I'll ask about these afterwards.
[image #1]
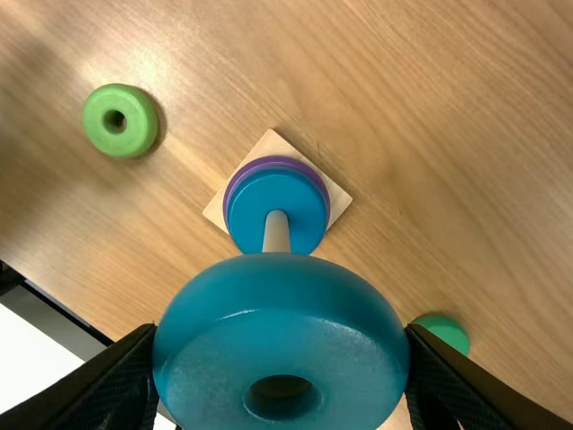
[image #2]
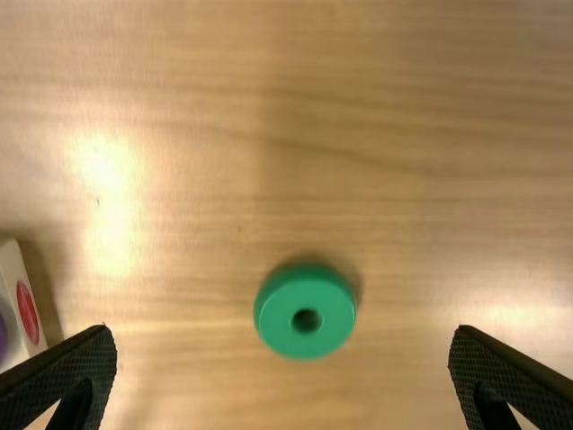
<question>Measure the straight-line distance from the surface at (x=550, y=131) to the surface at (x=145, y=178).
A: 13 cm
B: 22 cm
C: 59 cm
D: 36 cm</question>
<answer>B</answer>
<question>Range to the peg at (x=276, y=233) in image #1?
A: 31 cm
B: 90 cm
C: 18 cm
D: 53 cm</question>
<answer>C</answer>
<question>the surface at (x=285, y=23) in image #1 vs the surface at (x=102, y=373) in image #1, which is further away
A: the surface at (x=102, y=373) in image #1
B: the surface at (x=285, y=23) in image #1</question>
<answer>B</answer>
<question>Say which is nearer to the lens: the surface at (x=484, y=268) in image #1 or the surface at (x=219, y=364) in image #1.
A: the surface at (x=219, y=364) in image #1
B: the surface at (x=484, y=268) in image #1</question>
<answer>A</answer>
